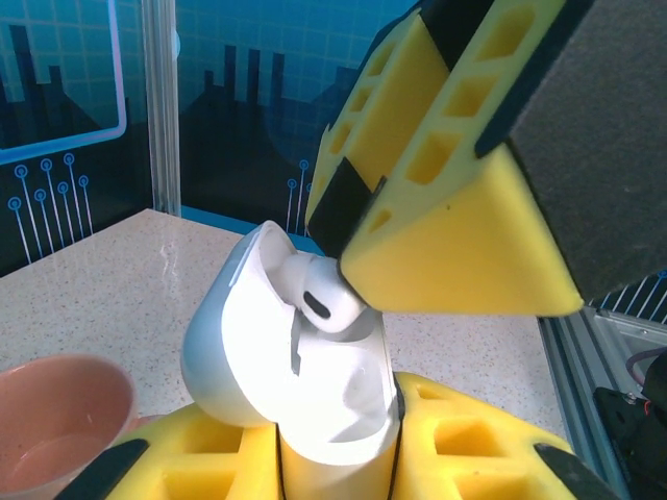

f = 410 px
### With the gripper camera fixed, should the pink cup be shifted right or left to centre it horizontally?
right

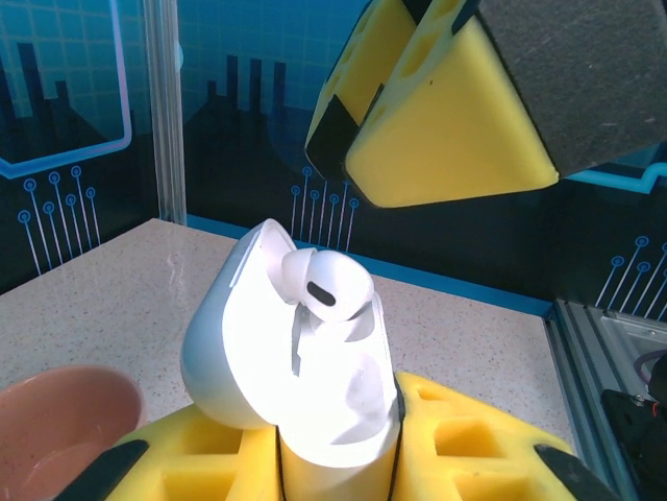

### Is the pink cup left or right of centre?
left

